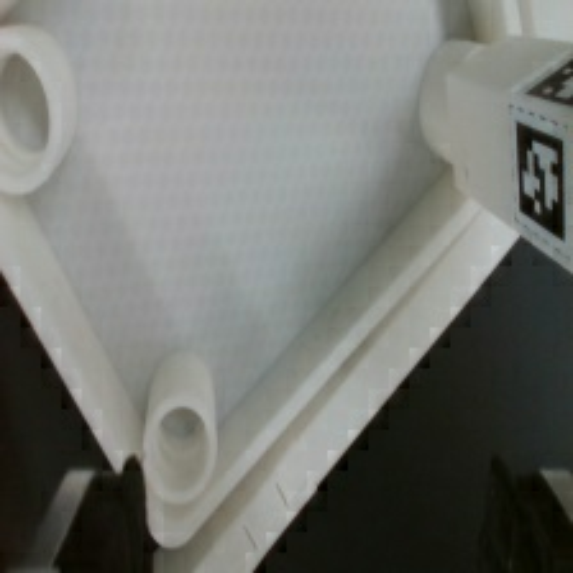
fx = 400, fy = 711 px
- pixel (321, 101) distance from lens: 0.195 m
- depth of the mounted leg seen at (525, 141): 0.142 m
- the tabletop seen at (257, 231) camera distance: 0.201 m
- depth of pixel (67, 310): 0.176 m
